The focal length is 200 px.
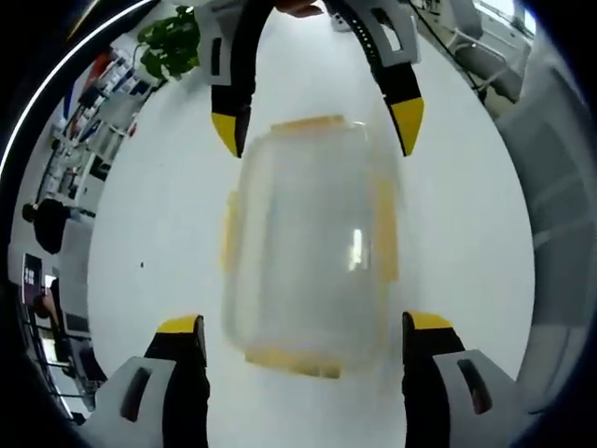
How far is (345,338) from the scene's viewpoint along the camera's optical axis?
156 millimetres

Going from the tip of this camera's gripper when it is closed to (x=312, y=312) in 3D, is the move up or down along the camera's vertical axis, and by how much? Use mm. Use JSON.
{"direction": "down", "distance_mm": 31}

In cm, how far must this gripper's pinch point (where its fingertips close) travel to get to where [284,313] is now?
6.7

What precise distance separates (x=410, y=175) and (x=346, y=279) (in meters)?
0.12

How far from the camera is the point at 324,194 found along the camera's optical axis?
0.657ft

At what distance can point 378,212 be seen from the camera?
0.18m

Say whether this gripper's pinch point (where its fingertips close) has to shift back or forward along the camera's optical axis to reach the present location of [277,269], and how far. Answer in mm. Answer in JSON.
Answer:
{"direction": "forward", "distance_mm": 68}

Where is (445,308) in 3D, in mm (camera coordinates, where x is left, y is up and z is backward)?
(-131, -77, -137)

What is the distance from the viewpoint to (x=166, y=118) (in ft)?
1.33

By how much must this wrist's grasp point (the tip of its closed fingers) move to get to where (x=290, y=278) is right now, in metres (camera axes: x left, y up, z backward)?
(0.010, -0.001, -0.062)

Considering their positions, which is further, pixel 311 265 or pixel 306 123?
pixel 306 123

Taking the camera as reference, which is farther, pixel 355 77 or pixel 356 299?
pixel 355 77

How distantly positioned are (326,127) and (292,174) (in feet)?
0.25

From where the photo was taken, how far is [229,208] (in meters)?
0.23

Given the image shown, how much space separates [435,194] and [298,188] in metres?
0.15

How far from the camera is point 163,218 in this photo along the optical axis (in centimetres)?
27.0

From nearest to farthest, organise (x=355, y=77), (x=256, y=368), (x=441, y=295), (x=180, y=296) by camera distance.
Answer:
(x=441, y=295) < (x=256, y=368) < (x=180, y=296) < (x=355, y=77)

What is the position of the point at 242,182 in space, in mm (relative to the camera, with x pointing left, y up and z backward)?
(76, 53, -235)

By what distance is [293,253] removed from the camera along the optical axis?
0.19 m

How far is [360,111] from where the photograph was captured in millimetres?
218

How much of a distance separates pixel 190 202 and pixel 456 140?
0.37 meters

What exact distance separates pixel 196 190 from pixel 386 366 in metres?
0.32

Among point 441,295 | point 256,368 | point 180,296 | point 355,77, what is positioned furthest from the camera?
point 355,77

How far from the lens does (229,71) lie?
0.09 meters

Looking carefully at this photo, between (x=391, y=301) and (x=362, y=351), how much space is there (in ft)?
0.18

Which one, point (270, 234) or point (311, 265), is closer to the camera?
point (311, 265)

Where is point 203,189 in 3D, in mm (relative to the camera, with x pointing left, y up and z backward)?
(142, 50, -255)
